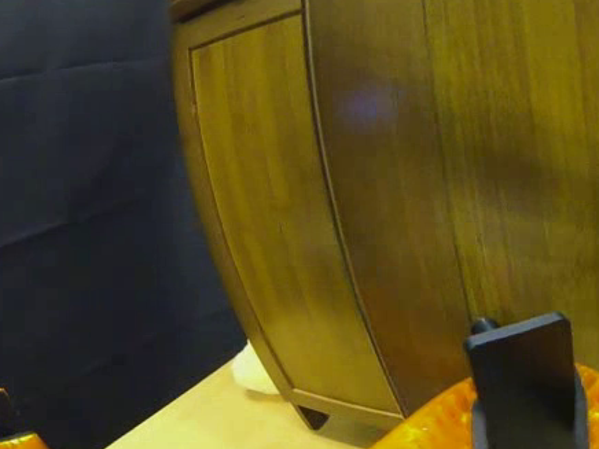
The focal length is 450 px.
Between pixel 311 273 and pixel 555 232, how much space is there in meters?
0.279

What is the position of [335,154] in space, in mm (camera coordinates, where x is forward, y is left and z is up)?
(137, -11, 24)

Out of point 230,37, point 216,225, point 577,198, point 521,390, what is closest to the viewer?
point 521,390

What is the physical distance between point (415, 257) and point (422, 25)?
8.5 centimetres

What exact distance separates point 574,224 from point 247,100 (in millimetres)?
297

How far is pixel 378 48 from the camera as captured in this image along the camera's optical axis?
0.399ft

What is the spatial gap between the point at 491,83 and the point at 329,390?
1.517ft

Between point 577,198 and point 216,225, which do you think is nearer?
point 577,198

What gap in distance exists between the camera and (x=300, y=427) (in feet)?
2.099

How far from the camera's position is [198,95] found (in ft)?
1.327

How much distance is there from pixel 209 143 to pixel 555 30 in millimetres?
351

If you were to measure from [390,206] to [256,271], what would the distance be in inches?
12.95

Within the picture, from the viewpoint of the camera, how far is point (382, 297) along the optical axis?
0.150 metres

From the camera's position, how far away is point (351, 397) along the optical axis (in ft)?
1.557

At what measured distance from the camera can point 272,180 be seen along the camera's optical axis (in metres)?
0.379

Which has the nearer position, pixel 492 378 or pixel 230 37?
pixel 492 378

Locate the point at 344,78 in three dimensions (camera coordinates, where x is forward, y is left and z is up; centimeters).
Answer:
(12.7, -1.1, 4.9)

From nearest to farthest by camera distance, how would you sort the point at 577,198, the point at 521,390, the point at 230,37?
the point at 521,390 < the point at 577,198 < the point at 230,37

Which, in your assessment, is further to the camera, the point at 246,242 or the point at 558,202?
the point at 246,242

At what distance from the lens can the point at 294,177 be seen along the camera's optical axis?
36.0 centimetres

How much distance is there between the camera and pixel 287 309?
17.72 inches

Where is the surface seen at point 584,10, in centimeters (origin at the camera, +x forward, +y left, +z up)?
(10.7, -8.7, 8.3)

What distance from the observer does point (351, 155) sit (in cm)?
13.6
